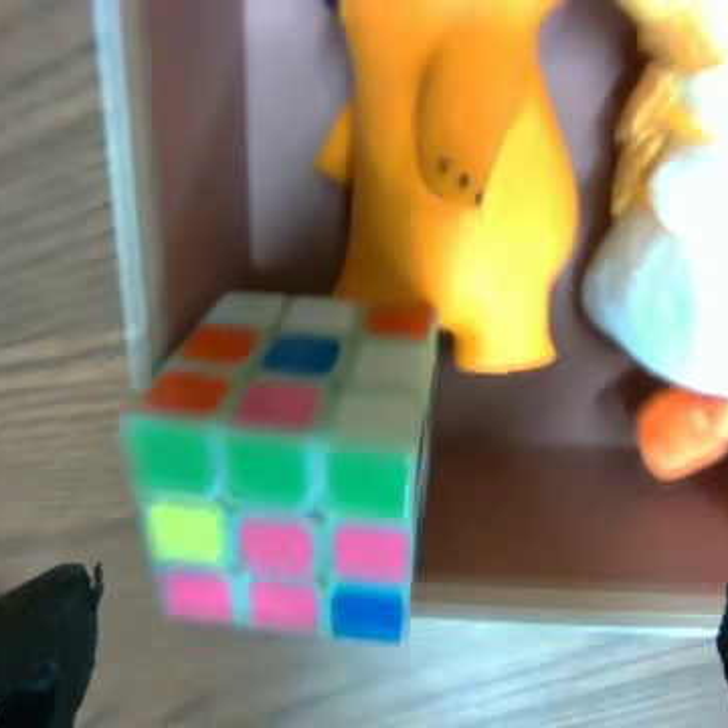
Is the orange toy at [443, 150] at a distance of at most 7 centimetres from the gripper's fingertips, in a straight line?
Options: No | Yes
No

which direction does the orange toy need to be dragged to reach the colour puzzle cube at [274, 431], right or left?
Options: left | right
left

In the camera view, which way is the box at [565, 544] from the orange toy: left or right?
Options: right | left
right

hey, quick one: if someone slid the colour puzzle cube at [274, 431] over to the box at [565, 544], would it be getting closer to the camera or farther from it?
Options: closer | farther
farther

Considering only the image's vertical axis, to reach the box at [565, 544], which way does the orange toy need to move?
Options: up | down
down

